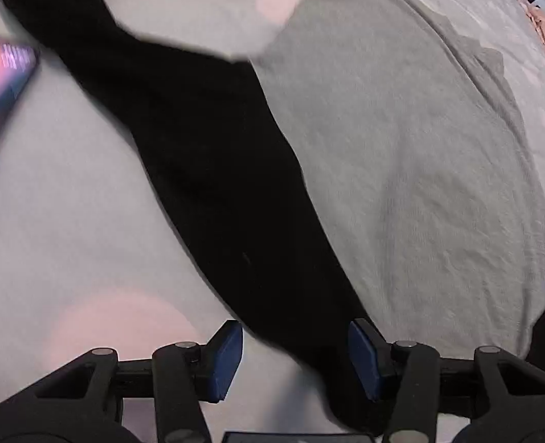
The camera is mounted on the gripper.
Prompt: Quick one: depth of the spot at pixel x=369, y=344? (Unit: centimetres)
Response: 11.0 cm

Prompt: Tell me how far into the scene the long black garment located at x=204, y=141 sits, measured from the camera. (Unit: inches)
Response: 7.9 in

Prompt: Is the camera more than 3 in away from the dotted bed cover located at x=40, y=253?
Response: Yes

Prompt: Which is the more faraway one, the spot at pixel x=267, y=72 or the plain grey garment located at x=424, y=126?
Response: The plain grey garment located at x=424, y=126

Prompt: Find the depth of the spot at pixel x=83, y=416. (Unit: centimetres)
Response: 6.0 cm

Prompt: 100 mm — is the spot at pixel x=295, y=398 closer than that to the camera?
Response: No

